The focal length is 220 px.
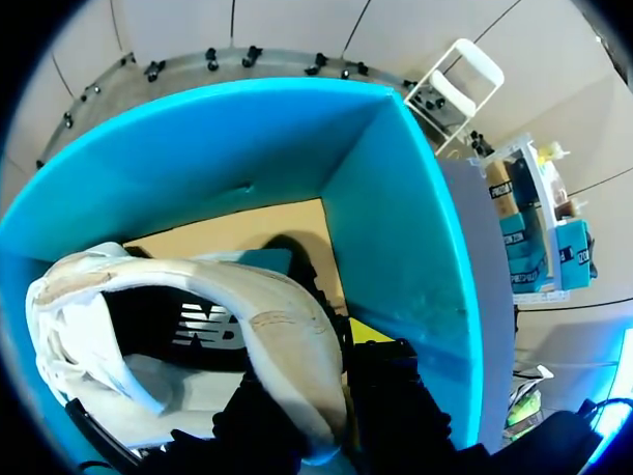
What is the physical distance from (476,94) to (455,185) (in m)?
1.876

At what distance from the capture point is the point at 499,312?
9.83 inches

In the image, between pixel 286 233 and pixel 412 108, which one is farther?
pixel 412 108

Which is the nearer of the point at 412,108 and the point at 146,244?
the point at 146,244

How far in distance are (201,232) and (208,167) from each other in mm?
89

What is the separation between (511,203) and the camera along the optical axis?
0.746m

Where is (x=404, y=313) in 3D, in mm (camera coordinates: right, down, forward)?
(49, 43, 111)

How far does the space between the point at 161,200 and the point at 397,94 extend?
153 mm

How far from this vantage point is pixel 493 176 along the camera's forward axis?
0.809 metres

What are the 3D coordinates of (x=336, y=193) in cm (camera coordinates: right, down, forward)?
(1.5, -3.5, 16.8)

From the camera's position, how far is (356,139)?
0.384 ft

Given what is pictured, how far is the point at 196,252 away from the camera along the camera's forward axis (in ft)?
0.565

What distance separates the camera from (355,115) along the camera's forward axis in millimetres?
94

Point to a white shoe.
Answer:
(182, 285)

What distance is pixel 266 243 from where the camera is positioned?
0.619 feet

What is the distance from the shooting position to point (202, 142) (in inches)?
3.34

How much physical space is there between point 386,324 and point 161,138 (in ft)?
0.542

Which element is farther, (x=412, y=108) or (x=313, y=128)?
(x=412, y=108)
